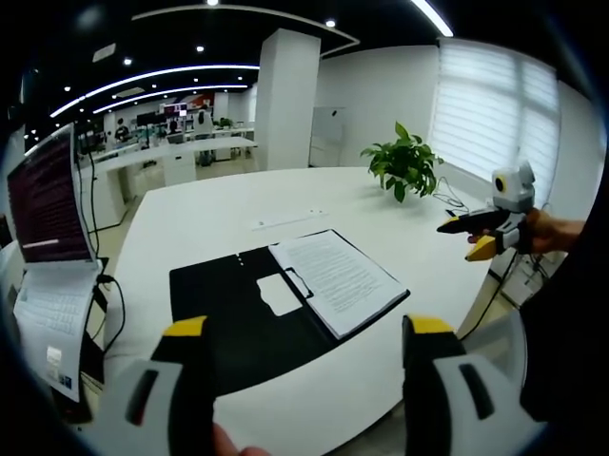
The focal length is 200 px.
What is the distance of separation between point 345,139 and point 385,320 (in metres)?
3.344

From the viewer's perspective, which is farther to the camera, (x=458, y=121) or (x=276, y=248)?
(x=458, y=121)

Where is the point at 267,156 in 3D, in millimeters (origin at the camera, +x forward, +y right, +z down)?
(2810, -580, -1071)

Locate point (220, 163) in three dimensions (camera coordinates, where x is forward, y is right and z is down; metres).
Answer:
(4.277, -2.054, -1.530)

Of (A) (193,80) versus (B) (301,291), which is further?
(A) (193,80)

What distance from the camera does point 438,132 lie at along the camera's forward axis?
1.875 m

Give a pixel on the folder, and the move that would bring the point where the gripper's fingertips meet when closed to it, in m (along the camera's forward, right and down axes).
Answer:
(233, 304), offset (0.243, -0.149, 0.093)

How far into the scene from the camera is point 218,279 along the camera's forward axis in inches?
16.07

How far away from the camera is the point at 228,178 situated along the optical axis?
1023mm

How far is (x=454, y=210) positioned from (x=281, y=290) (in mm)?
1123

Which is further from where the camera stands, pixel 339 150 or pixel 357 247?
pixel 339 150

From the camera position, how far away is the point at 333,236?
59.3cm

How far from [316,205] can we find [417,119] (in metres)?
2.317

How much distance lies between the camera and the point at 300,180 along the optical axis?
105.3 centimetres

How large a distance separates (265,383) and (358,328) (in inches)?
7.69

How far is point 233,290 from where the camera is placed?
0.390 meters

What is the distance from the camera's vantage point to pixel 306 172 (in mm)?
1223

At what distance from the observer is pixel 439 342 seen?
0.221ft
